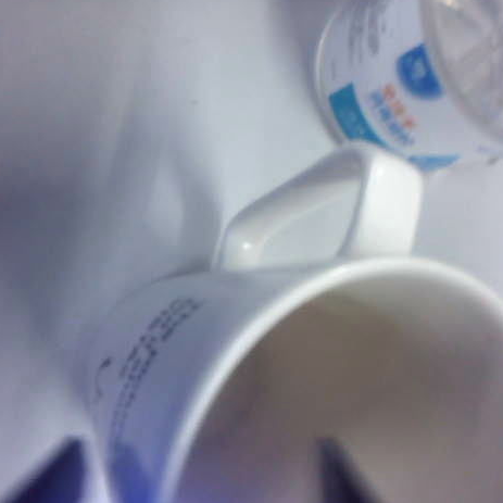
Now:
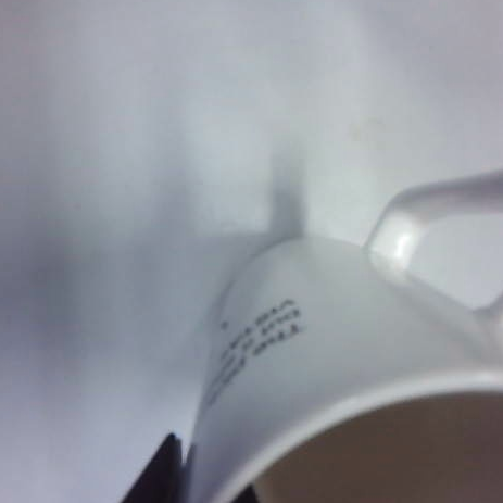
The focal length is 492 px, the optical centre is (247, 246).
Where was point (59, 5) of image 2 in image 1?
[122, 131]
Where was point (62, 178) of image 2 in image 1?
[75, 286]
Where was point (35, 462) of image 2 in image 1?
out of view
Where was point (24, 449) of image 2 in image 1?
out of view
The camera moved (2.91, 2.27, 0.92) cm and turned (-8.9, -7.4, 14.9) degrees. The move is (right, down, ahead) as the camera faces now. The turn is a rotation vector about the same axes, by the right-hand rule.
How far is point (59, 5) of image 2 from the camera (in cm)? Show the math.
Same point in image 1: (122, 131)
Lens distortion: small
With the camera's turn undone = (122, 131) rotated by (8.9, 7.4, -14.9) degrees = (148, 81)
Parallax in x = 148 - 59 = 89 px
Pixels from centre = 148 - 247 = -99 px
Depth = (focal length * move right - pixels from centre * move ahead) / parallax = (492 * 2.91 - (-99) * 0.92) / 89 = (1431.72 - (-91.08)) / 89 = 1522.8 / 89 = 17.1 cm
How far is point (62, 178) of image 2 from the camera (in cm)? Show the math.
Same point in image 1: (75, 286)
Lens distortion: small
With the camera's turn undone = (75, 286) rotated by (8.9, 7.4, -14.9) degrees = (149, 243)
Parallax in x = 149 - 62 = 87 px
Pixels from centre = 149 - 247 = -98 px
Depth = (focal length * move right - pixels from centre * move ahead) / parallax = (492 * 2.91 - (-98) * 0.92) / 87 = (1431.72 - (-90.16)) / 87 = 1521.88 / 87 = 17.5 cm
